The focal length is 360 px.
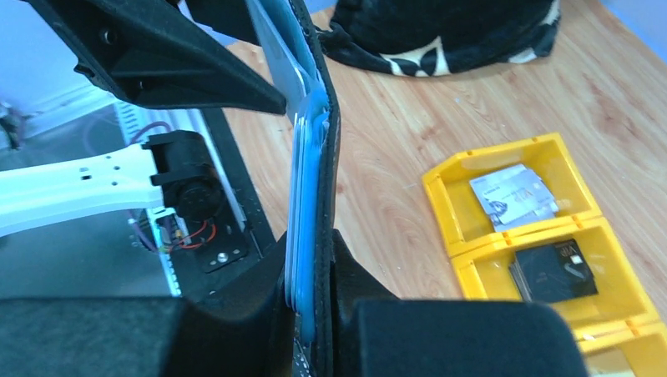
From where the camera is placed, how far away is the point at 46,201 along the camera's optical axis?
342 millimetres

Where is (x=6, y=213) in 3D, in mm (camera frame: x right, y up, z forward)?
(-305, -24, 327)

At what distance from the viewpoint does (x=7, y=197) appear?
1.084ft

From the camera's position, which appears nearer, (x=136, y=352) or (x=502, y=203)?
(x=136, y=352)

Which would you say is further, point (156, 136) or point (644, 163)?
point (644, 163)

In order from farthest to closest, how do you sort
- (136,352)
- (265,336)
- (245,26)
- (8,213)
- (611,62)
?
1. (611,62)
2. (8,213)
3. (245,26)
4. (265,336)
5. (136,352)

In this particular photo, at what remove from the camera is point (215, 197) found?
0.44m

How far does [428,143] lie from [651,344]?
0.35 m

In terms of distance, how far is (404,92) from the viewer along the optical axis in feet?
1.97

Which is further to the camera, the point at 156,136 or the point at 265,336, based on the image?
the point at 156,136

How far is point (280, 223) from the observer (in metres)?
0.52

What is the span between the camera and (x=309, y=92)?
4.10 inches

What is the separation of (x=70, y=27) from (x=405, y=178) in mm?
457

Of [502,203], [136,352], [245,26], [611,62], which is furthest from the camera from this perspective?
[611,62]

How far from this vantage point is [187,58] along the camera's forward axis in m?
0.16

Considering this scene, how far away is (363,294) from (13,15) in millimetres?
667

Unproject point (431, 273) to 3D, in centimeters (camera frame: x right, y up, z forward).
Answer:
(13.2, -11.5, 48.6)

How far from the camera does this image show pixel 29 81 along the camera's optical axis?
0.57m

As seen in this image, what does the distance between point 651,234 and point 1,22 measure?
3.109ft

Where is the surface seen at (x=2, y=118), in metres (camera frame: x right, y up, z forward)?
(-0.544, 0.116, 0.577)

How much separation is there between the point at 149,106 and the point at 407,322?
0.19 m

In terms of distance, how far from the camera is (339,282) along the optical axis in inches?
3.49

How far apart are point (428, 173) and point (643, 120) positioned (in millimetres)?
368
